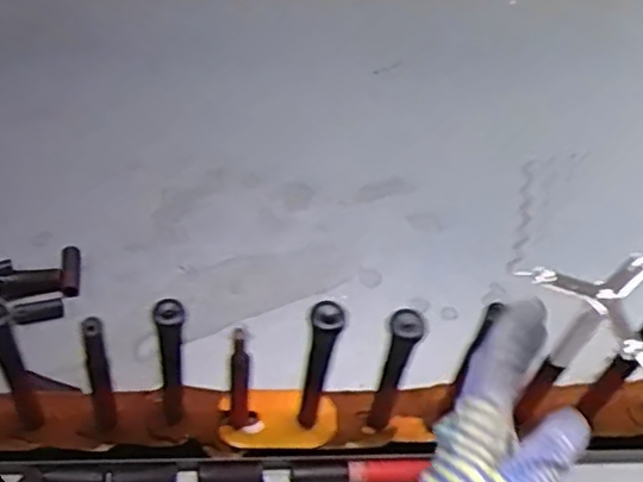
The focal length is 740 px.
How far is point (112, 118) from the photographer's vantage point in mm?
938

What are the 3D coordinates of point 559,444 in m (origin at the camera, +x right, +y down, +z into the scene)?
(0.121, 0.104, 0.385)

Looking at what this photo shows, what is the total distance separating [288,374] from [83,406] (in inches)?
6.92

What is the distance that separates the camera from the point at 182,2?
0.971m

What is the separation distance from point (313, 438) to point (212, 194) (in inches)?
10.97

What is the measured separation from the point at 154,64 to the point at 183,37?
0.177 feet

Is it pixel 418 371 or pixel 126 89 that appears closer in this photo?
pixel 418 371

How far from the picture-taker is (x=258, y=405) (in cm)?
55.9

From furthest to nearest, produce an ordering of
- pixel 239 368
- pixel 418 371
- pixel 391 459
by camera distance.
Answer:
1. pixel 418 371
2. pixel 391 459
3. pixel 239 368

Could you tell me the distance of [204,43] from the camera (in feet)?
3.160

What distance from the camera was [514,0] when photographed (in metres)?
0.980

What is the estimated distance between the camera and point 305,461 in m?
0.550

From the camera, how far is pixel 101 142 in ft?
3.107

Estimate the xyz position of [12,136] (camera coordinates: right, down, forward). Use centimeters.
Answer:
(-40.4, -13.7, 94.3)

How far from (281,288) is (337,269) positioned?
0.183 ft

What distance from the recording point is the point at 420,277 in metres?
0.674

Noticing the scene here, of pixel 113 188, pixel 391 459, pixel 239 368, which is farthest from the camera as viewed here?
pixel 113 188

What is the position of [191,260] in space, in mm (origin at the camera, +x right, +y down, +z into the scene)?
(-120, 18, 673)

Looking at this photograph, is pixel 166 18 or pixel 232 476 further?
pixel 166 18

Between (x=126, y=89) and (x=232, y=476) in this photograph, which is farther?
(x=126, y=89)

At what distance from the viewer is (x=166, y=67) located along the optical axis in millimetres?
956

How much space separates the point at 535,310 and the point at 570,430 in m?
0.073

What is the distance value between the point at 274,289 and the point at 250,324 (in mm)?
42
